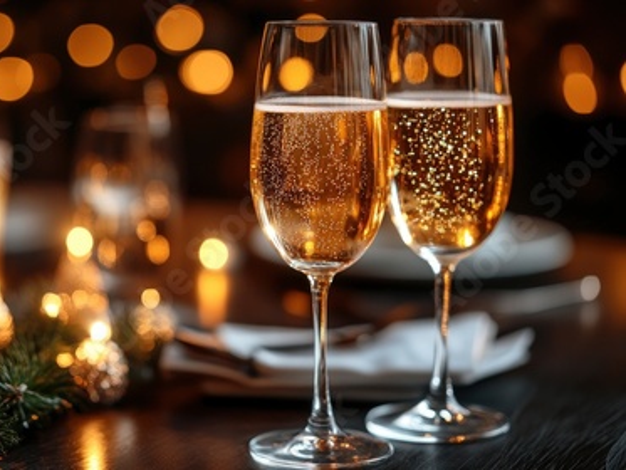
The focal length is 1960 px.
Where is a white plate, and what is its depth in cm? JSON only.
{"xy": [482, 264], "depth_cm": 142.4}
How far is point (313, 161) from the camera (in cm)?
102.6
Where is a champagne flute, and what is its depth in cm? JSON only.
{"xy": [447, 187], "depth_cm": 107.7}
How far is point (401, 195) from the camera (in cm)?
108.4
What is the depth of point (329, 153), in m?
1.02
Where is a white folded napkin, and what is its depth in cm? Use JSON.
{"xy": [356, 360], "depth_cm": 118.2}
